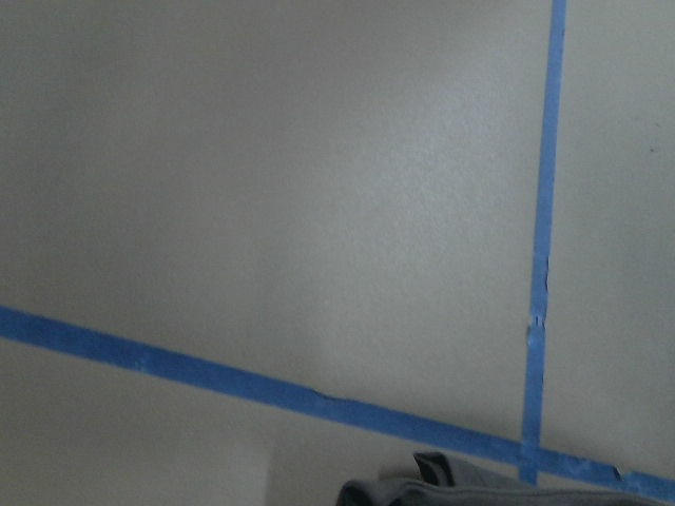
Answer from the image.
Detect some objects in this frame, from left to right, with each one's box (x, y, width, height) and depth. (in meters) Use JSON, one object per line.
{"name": "blue tape", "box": [0, 307, 675, 194], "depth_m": 0.171}
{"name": "blue tape", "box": [519, 0, 47, 485], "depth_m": 0.221}

